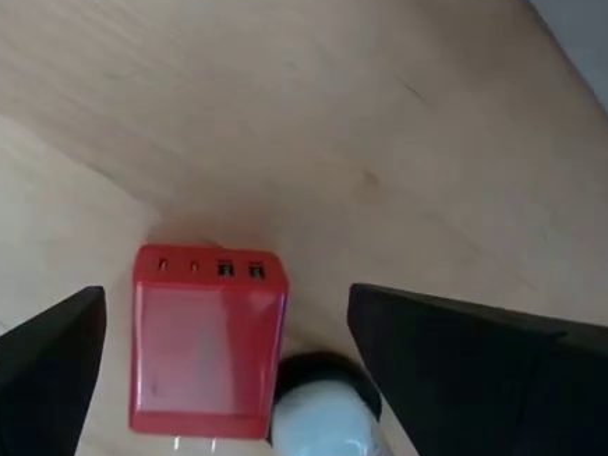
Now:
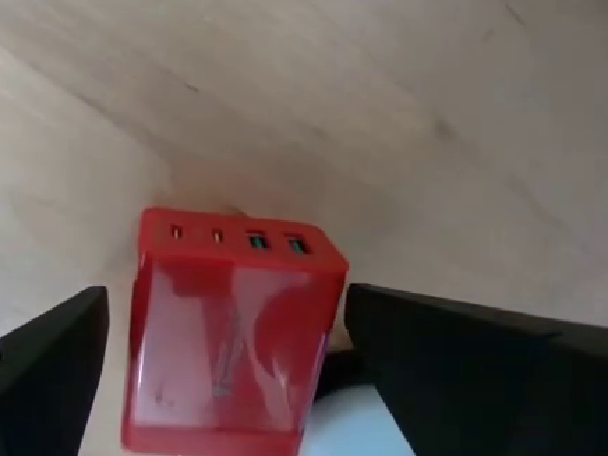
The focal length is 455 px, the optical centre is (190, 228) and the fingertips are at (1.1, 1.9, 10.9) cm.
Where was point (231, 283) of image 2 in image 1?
[204, 303]
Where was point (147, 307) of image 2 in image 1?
[142, 323]
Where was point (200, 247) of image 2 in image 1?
[180, 275]
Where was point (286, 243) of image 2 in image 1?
[248, 269]
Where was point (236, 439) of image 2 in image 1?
[219, 422]
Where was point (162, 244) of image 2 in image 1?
[151, 274]
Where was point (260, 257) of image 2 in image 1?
[226, 281]
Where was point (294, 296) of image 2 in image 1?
[252, 311]
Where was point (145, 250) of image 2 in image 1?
[139, 279]
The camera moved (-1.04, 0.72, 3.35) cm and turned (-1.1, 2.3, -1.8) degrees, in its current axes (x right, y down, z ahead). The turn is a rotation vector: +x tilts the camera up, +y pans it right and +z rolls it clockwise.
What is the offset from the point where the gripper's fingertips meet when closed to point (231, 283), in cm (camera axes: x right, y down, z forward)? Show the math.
In image 1: (204, 303)
Lens distortion: small
With the camera's turn undone = (204, 303) rotated by (1.1, -2.3, 1.8) degrees = (184, 294)
Parallax in x = 184 - 231 = -47 px
Pixels from centre = 184 - 190 = -6 px
Depth = (focal length * move right - pixels from centre * move ahead) / parallax = (455 * (-1.04) - (-6) * 3.35) / (-47) = (-473.2 - (-20.1)) / (-47) = -453.1 / (-47) = 9.6 cm
Right of the camera = (x - centre x) * depth / focal length = (231 - 190) * 9.6 / 455 = 0.9 cm
Down from the camera = (y - centre y) * depth / focal length = (283 - 228) * 9.6 / 455 = 1.2 cm
From the fingertips = (right, down, depth) - fingertips = (0.9, 1.2, 9.6) - (1.1, 1.9, 10.9) = (-0.2, -0.7, -1.3) cm
If I closed now, would that point be between the fingertips? maybe
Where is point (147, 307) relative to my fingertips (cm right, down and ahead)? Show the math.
In image 1: (142, 323)
Lens distortion: small
With the camera's turn undone = (142, 323) rotated by (1.1, -2.3, 1.8) degrees = (121, 313)
Parallax in x = 121 - 147 = -26 px
Pixels from centre = 121 - 190 = -69 px
Depth = (focal length * move right - pixels from centre * move ahead) / parallax = (455 * (-1.04) - (-69) * 3.35) / (-26) = (-473.2 - (-231.15)) / (-26) = -242.05 / (-26) = 9.3 cm
Right of the camera = (x - centre x) * depth / focal length = (147 - 190) * 9.3 / 455 = -0.9 cm
Down from the camera = (y - centre y) * depth / focal length = (307 - 228) * 9.3 / 455 = 1.6 cm
From the fingertips = (right, down, depth) - fingertips = (-0.9, 1.6, 9.3) - (1.1, 1.9, 10.9) = (-2.0, -0.3, -1.6) cm
If I closed now, would that point be between the fingertips? yes
